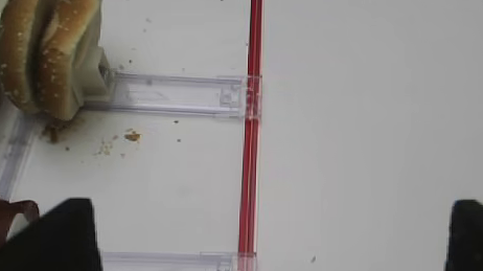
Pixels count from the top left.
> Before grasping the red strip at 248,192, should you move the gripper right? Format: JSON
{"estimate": false}
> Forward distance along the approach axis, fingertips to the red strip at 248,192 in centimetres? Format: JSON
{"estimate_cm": 21.0}
